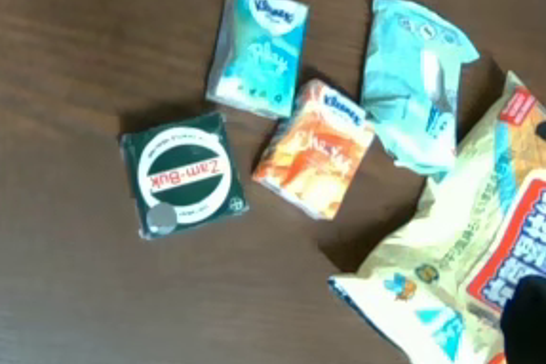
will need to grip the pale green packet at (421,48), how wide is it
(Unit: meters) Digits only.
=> 0.063
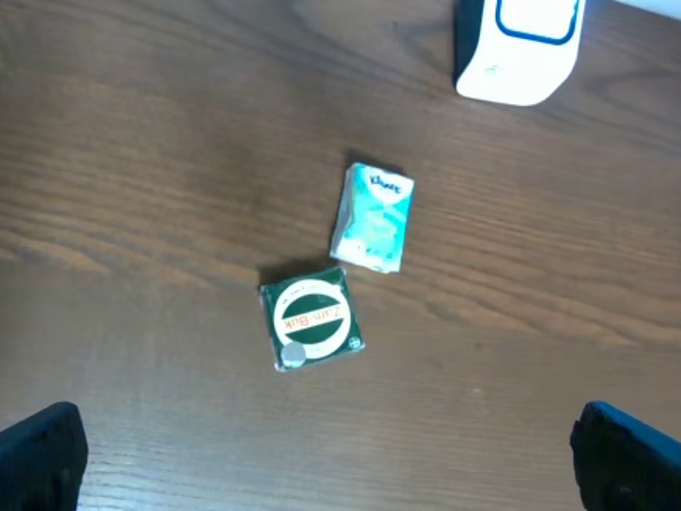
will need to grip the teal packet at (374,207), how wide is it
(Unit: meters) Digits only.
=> 0.053
